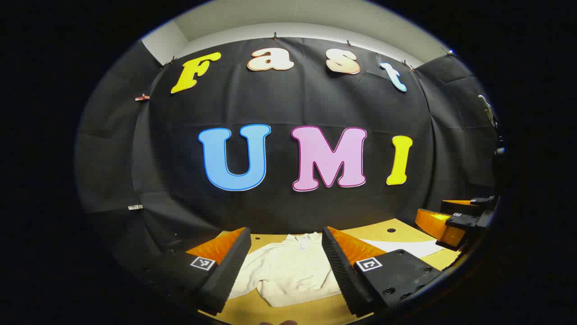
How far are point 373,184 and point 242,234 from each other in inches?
27.27

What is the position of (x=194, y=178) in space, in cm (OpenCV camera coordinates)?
(-46.8, 6.7, 60.5)

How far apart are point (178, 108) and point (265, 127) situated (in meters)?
0.541

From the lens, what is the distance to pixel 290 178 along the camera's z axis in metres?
0.623

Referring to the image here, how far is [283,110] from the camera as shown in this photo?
1.927 feet

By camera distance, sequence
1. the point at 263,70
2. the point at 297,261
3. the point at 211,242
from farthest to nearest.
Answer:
the point at 263,70 → the point at 297,261 → the point at 211,242

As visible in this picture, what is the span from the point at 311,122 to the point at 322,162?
0.203 m

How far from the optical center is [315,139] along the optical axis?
0.596m

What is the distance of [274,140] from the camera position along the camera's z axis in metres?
0.596

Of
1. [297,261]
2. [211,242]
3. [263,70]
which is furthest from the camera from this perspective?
[263,70]

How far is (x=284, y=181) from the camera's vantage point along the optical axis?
0.626 m

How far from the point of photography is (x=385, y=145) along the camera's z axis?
60.9cm

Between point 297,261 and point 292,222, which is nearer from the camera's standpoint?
point 297,261

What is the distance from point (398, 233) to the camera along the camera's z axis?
1.756ft

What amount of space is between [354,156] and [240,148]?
1.686ft

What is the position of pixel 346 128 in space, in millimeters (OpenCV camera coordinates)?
(266, -195, 597)

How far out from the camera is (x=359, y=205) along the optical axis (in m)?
0.647

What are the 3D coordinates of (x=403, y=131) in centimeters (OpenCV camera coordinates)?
(64.7, -22.5, 60.0)

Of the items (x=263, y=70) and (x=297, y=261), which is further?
(x=263, y=70)

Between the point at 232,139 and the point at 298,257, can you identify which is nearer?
the point at 298,257

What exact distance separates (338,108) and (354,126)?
124mm

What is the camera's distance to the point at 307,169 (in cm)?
61.1

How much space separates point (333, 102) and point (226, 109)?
502 millimetres
